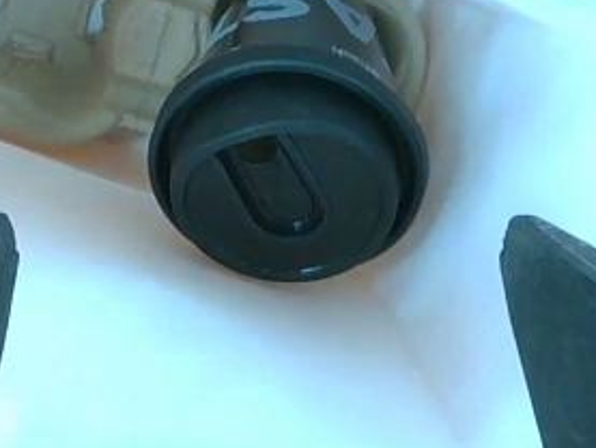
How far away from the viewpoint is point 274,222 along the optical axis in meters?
0.28

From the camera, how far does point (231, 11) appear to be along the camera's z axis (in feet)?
1.02

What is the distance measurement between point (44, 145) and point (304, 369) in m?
0.16

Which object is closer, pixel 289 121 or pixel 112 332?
pixel 112 332

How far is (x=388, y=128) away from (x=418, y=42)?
82mm

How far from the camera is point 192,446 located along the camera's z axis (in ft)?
0.65

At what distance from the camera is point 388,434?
226 millimetres

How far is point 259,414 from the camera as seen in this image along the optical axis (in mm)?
216

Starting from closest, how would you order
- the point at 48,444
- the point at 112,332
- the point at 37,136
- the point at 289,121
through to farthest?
the point at 48,444 → the point at 112,332 → the point at 289,121 → the point at 37,136

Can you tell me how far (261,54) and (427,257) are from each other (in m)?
0.09

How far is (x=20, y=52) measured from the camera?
334 mm

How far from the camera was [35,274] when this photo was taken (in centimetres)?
24.1

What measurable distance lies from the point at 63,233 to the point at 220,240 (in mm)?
50

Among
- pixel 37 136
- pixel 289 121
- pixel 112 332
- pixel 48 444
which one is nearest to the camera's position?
pixel 48 444

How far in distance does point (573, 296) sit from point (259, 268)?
0.17m

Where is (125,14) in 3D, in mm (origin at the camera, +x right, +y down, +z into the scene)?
(-71, -86, 336)

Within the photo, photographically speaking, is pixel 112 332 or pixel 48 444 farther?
pixel 112 332

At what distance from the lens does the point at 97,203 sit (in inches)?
11.85

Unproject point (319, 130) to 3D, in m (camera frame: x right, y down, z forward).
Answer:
(0.006, -0.028, 0.250)

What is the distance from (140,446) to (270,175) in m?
0.10

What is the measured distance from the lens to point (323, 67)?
0.25 metres

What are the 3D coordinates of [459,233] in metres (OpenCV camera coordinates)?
(0.050, 0.002, 0.268)
